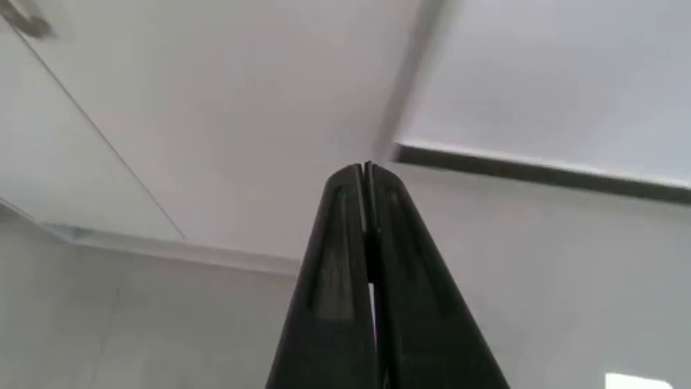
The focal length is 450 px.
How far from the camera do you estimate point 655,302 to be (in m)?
0.954

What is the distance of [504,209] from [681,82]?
0.441 metres

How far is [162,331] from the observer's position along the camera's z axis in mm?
922

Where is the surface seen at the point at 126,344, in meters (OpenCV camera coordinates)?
(-0.452, 0.309, 0.912)

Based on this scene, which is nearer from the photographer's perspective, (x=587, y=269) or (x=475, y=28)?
(x=475, y=28)

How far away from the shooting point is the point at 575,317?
940mm

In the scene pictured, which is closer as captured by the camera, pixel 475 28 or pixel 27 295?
pixel 475 28

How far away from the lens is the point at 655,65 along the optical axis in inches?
24.47

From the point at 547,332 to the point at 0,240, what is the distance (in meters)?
1.204

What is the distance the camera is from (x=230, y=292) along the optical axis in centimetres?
94.0

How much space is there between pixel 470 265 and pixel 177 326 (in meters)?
0.629

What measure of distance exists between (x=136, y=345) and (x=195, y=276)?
0.181 m

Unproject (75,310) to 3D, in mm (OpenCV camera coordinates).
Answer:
(-576, 248, 939)

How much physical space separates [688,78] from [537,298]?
0.498m

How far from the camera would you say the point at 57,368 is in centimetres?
89.1

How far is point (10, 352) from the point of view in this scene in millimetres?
905

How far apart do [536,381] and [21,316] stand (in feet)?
3.510

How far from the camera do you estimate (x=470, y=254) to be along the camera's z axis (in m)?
0.989

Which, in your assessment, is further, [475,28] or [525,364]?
[525,364]

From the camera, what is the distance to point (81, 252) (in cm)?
99.0

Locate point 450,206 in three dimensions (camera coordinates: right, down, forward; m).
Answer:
(0.234, 0.028, 1.025)
